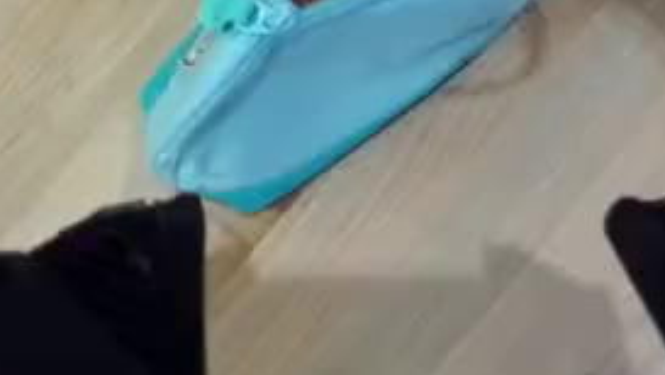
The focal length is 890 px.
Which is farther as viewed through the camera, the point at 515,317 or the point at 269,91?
the point at 515,317

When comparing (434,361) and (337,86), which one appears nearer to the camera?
(337,86)

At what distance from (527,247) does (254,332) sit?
12.1 centimetres

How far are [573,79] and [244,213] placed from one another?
6.14 inches

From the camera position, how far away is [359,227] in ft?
1.29

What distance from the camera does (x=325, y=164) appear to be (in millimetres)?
383

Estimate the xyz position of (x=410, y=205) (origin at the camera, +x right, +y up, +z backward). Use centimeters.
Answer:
(3.3, -0.8, -39.5)

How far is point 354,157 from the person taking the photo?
399 mm

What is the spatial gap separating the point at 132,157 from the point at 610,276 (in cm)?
21.1

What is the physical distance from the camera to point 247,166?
35.9 centimetres

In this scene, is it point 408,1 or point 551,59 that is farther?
point 551,59

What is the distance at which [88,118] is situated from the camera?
0.40 metres

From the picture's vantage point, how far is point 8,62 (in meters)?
0.41

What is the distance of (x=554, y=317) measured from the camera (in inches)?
15.26

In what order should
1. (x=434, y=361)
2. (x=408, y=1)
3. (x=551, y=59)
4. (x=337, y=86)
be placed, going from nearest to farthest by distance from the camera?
(x=408, y=1), (x=337, y=86), (x=434, y=361), (x=551, y=59)

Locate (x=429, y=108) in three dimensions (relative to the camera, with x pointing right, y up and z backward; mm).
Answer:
(42, 35, -403)

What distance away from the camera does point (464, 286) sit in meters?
0.39

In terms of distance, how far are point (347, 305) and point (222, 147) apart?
0.301 ft

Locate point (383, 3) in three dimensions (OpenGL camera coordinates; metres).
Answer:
(0.018, 0.065, -0.319)

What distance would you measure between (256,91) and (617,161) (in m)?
0.17

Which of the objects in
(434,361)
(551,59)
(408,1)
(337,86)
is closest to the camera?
(408,1)

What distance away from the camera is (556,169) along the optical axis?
0.40m

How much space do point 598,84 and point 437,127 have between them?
7.2 cm
